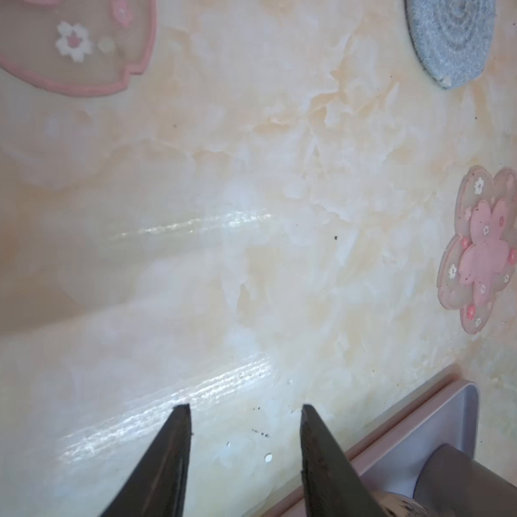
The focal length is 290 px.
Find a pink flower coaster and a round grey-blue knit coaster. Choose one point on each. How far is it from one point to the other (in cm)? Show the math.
Pink flower coaster: at (479, 261), depth ≈ 28.0 cm
Round grey-blue knit coaster: at (450, 26), depth ≈ 19.7 cm
Difference across the image ≈ 17.6 cm
Depth difference = 28.0 − 19.7 = 8.3 cm
Total distance = √(difference across the image² + depth difference²) = √(17.6² + 8.3²) = 19.5 cm
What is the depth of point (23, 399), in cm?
11.0
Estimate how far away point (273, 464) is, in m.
0.181
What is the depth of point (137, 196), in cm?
12.0
